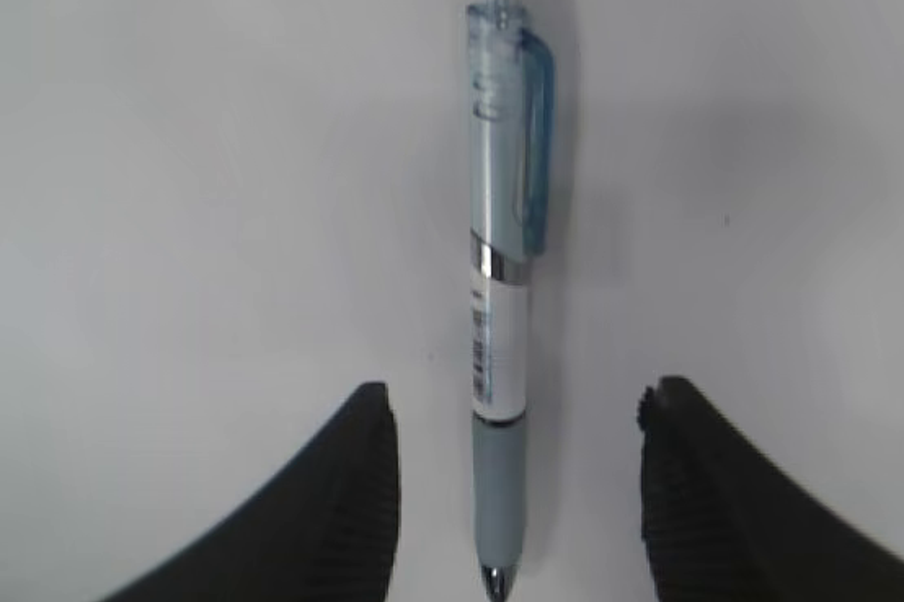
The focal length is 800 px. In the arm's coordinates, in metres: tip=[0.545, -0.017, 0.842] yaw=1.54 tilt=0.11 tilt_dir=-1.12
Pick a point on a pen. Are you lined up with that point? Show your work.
Pen: pixel (513, 62)
Where the gripper would land: (534, 265)
Offset right in the image ≈ -0.005 m
Offset up in the image ≈ 0.040 m
Image right, in the arm's axes = (cos(yaw), sin(yaw)) = (cos(1.54), sin(1.54)) = (0.031, 1.000)
Image up, in the arm's axes = (-sin(yaw), cos(yaw)) = (-1.000, 0.031)
Move = offset right × image right + offset up × image up = -0.005 × (0.031, 1.000) + 0.040 × (-1.000, 0.031) = (-0.040, -0.004) m
Target = tip + move = (0.545, -0.017) + (-0.040, -0.004) = (0.505, -0.021) m
Distance to move = √((-0.040)² + (-0.004)²) = 0.040 m
Lined up (within 0.02 m)? 0.040 ≥ 0.02, so no
